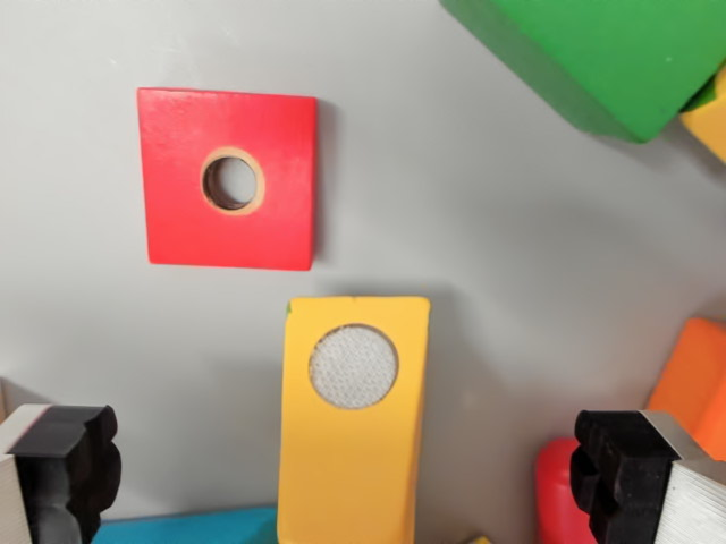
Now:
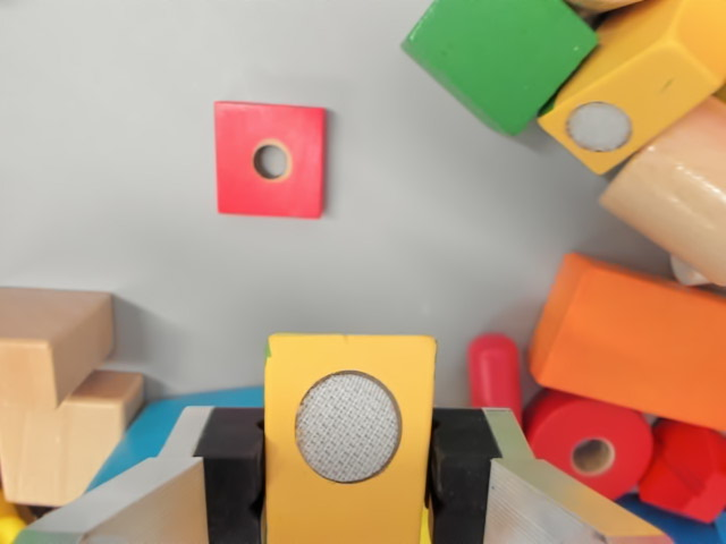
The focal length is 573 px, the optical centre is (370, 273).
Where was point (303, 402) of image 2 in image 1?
moved
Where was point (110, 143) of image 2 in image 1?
out of view
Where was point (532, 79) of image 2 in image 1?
[686, 45]
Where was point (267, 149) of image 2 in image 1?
[224, 163]
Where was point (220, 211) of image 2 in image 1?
[154, 261]
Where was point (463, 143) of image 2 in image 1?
[533, 153]
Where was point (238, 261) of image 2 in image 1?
[188, 330]
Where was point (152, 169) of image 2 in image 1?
[51, 193]
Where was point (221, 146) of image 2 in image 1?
[151, 159]
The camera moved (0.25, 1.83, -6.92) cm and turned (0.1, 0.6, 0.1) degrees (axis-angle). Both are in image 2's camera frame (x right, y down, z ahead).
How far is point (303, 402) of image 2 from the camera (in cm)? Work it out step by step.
Match in image 1: it moved, so can't triangulate
Estimated depth: about 9.7 cm
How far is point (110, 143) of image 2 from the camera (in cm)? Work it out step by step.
Match in image 1: out of view, so can't triangulate
Estimated depth: about 19.3 cm
